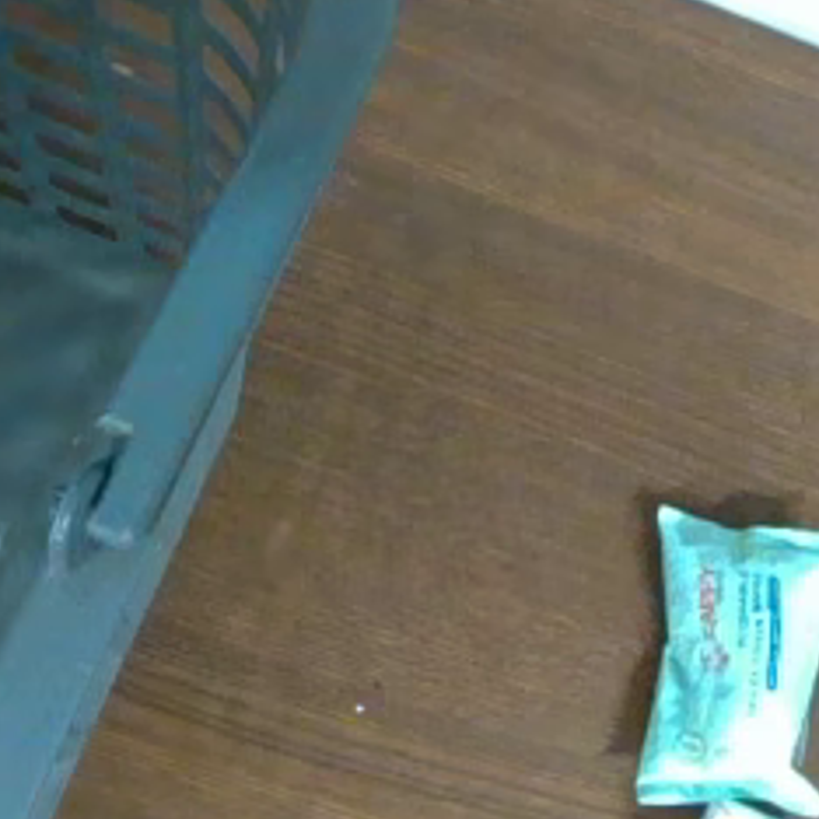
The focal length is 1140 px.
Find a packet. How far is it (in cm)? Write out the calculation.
Location: (754, 579)
Opposite edges: (732, 800), (755, 531)
Size in the image = √((755 - 732)² + (800 - 531)²) = 270 px
True size ≈ 11.6 cm
Depth = focal length × true size / size in the image = 1140 × 11.6 / 270 = 49.0 cm
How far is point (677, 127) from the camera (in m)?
0.562
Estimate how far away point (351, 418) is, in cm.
50.1
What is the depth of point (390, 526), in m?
0.494
